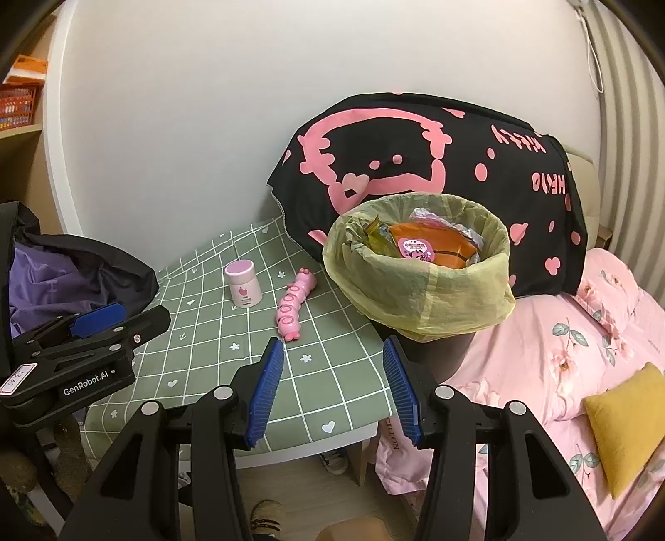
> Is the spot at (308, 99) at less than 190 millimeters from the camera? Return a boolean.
false
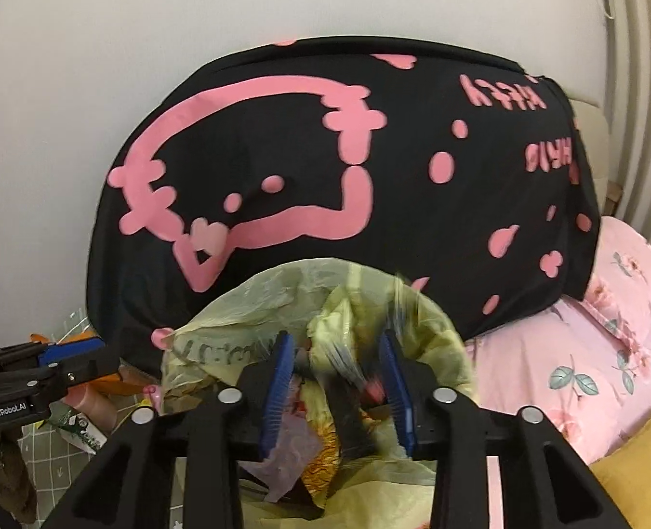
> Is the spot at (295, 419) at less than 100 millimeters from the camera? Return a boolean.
false
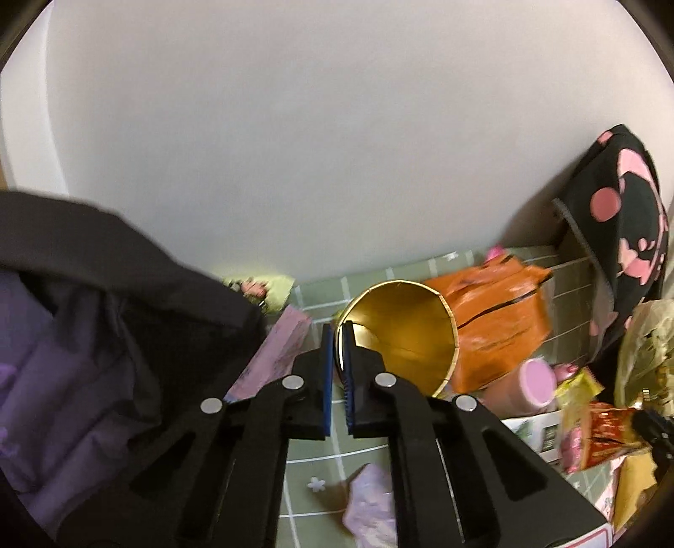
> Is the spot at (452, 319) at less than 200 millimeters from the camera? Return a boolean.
true
